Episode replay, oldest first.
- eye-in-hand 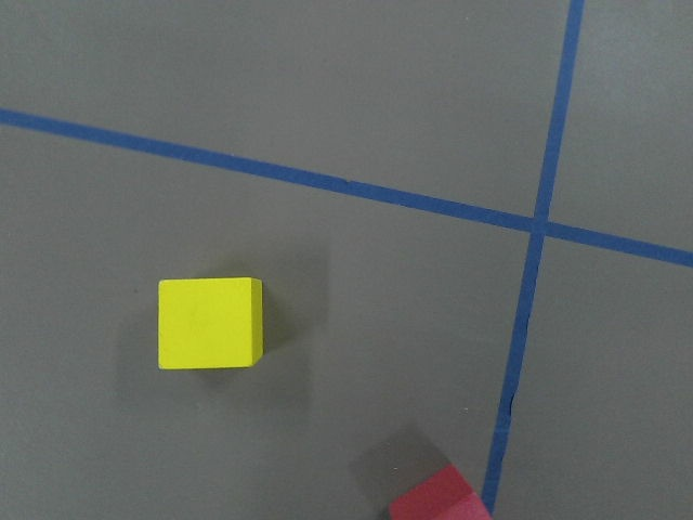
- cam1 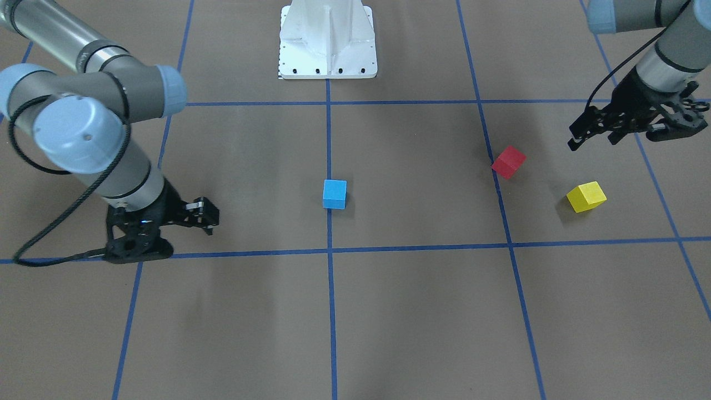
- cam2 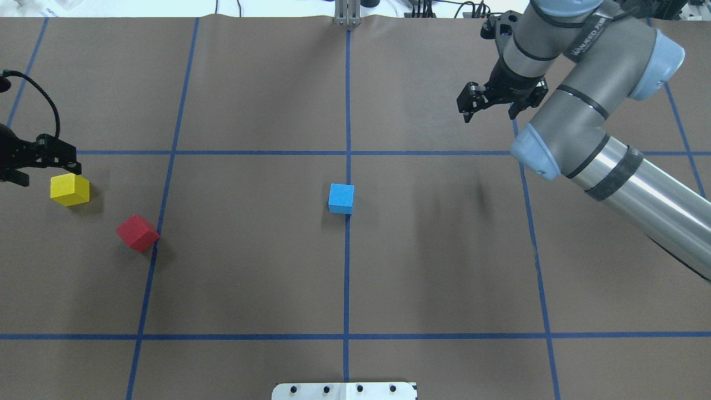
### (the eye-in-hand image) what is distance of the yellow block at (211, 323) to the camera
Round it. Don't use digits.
twenty-seven centimetres

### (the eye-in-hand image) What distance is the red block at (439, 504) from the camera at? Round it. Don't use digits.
thirty centimetres

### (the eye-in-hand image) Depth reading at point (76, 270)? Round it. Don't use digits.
thirty-two centimetres

